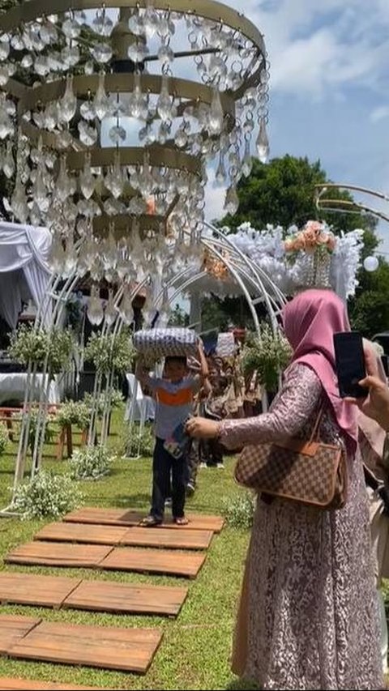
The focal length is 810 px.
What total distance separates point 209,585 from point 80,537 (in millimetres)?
1420

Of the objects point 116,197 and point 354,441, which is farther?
point 116,197

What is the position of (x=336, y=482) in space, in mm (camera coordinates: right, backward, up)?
(485, -2760, -467)

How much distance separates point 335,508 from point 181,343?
14.2 feet

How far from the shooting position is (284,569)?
9.25 feet

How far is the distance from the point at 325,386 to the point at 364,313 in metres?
36.2

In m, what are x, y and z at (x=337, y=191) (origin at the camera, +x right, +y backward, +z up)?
(6.86, -38.78, 7.38)

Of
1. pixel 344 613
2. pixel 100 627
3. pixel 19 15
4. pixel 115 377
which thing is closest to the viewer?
pixel 344 613

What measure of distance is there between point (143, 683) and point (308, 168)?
38.9 m

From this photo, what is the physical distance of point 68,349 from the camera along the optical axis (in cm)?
745

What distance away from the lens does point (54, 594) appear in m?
4.79

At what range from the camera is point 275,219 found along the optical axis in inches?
1544

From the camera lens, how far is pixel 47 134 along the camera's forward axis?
4.29 metres

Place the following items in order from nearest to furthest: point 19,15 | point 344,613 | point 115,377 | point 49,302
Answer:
point 344,613 < point 19,15 < point 49,302 < point 115,377

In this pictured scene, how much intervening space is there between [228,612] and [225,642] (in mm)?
470

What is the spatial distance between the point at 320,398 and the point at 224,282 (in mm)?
13204

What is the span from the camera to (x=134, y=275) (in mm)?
5531

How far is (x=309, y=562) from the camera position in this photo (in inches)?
111

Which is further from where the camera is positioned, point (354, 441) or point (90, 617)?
point (90, 617)

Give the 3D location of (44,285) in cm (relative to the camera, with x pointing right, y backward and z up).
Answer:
(-252, -1364, 101)

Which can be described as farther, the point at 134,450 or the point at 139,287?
the point at 134,450

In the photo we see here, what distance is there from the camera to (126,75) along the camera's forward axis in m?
3.61

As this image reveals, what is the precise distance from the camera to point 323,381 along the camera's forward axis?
9.23 ft
